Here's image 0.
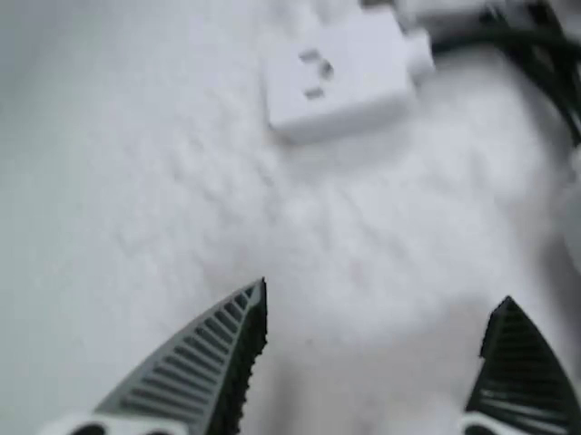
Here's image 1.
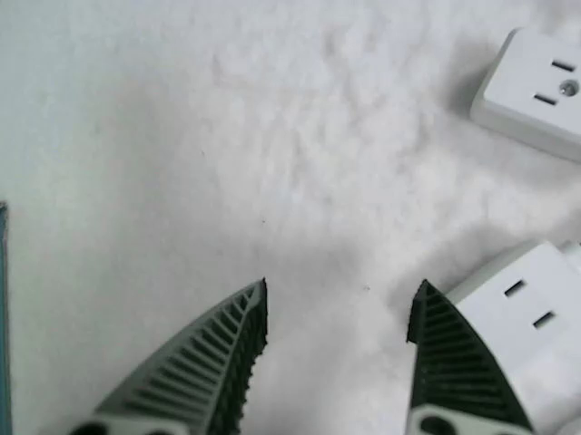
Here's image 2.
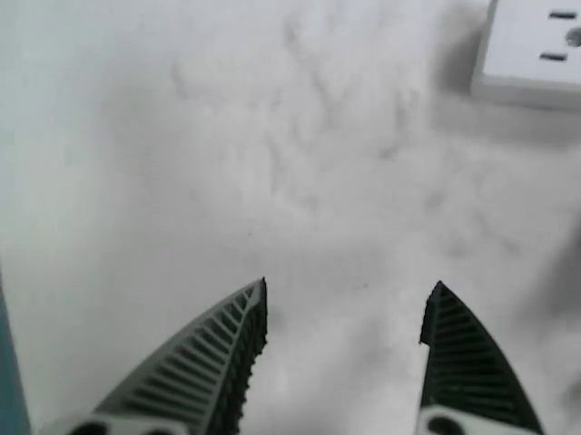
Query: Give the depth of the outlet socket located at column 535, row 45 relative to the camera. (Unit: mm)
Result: 123
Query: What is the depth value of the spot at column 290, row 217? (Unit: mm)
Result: 159
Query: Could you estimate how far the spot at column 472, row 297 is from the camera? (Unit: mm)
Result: 141
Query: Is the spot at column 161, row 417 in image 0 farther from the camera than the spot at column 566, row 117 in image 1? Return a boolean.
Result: False
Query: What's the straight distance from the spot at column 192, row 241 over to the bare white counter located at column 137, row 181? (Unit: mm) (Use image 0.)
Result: 51
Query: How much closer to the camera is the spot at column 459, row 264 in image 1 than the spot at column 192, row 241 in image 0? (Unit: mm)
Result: 38
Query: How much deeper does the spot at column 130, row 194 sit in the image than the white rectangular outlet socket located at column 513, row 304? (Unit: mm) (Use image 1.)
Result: 57
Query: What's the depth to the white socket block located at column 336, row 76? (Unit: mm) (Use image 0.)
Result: 134
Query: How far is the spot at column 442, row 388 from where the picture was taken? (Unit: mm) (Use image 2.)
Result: 90
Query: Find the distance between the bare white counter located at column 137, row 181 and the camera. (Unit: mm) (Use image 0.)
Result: 212
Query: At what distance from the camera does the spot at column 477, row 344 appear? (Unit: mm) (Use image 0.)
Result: 124
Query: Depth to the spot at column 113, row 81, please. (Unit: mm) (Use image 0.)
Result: 228
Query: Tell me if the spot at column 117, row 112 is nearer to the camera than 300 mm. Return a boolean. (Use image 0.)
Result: True
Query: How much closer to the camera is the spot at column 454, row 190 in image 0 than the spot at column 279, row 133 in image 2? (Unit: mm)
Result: 32
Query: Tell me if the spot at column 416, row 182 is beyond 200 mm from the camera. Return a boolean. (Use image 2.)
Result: False
